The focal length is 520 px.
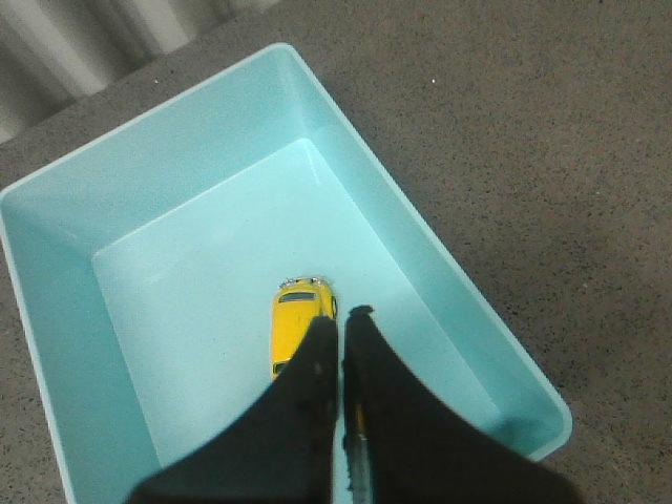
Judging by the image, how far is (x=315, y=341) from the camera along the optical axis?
9.7 centimetres

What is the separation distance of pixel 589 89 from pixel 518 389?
0.295m

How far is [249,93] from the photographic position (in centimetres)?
39.1

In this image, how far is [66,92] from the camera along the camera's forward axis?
1.719 feet

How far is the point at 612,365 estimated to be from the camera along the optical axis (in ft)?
1.149

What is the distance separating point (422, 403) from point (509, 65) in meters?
0.467

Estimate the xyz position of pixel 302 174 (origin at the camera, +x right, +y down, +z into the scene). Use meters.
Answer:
(-0.029, -0.049, 0.447)

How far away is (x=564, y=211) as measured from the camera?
407mm

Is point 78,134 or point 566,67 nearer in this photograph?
point 566,67

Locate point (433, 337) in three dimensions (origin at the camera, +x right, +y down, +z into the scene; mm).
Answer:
(69, 76, 370)

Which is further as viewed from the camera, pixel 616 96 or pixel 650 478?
pixel 616 96

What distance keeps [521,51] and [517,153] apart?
0.115 m

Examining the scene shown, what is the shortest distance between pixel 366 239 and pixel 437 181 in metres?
0.082

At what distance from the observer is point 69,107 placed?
1.776 ft

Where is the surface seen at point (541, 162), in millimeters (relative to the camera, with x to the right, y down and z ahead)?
(169, -57, 430)

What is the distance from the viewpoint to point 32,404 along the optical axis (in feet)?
1.306

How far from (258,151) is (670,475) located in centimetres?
37.0

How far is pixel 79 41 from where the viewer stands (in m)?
0.480

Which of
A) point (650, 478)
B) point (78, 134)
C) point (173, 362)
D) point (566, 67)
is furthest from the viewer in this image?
point (78, 134)

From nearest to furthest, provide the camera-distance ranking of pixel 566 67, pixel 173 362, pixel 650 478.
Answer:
pixel 650 478 < pixel 173 362 < pixel 566 67

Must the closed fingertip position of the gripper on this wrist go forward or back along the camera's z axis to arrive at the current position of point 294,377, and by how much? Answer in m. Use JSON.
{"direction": "back", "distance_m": 0.033}

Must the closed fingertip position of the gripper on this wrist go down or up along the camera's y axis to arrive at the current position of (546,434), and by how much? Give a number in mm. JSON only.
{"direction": "down", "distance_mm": 67}

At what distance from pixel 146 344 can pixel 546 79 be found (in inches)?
16.07

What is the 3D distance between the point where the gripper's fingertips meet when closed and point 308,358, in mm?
29

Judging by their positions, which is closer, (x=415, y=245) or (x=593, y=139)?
(x=415, y=245)

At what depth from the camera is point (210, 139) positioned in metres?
0.406

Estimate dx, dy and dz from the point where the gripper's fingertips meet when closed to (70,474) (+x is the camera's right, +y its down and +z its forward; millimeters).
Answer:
(-139, 94, 157)
